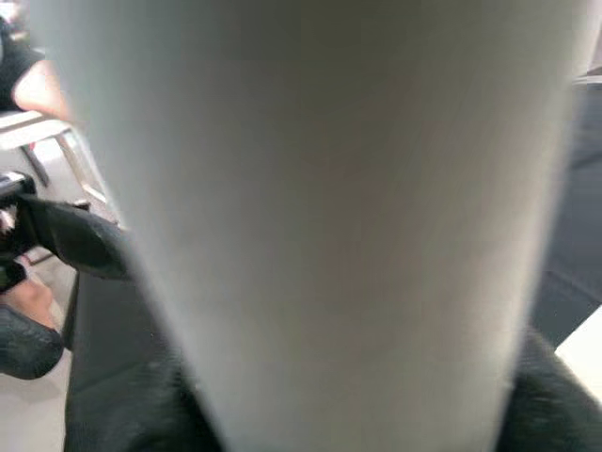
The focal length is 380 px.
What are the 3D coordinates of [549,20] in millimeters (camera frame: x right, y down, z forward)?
(25, -21, 39)

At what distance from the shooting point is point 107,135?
0.155 feet

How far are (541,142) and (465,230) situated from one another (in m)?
0.014

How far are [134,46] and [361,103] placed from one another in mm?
24

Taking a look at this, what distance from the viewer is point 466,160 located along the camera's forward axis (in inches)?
1.66

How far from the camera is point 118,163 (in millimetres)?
49

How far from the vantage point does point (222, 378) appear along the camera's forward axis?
0.061 m

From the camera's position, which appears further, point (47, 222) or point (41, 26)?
point (47, 222)

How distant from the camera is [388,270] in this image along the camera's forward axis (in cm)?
4.7

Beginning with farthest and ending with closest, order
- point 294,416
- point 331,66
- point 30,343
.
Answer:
point 30,343
point 294,416
point 331,66

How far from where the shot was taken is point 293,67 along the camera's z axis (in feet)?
0.125

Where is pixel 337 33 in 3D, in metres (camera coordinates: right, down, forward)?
(0.003, -0.018, 0.036)

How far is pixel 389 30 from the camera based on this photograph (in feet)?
0.120

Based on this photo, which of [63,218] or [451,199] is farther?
[63,218]

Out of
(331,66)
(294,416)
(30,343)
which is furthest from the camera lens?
(30,343)

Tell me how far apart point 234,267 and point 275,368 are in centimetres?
1.8

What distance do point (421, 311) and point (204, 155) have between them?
0.111ft

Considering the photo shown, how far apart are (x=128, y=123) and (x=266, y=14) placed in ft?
0.069

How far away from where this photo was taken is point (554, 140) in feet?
0.155

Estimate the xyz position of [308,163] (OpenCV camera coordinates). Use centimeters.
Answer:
(0.1, -0.6, 4.1)

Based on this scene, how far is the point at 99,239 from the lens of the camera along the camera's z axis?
0.565ft

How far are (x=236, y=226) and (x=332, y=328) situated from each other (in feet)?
0.062
